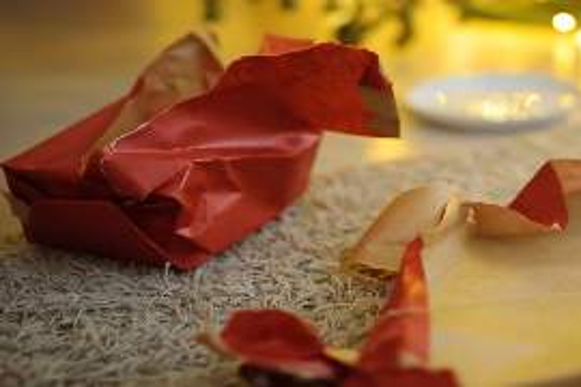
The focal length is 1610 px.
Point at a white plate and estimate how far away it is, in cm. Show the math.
Position in the image: (493, 102)
Endpoints: (407, 102), (579, 99)
Span in pixels = sqrt((579 - 407)^2 + (102 - 99)^2) = 172 px
Real span: about 20.0 cm
Depth = focal length * real span / span in pixels = 1610 * 20.0 / 172 = 187.2 cm
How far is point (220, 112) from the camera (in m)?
1.459
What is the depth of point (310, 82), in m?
1.423
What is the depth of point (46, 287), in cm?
138.3
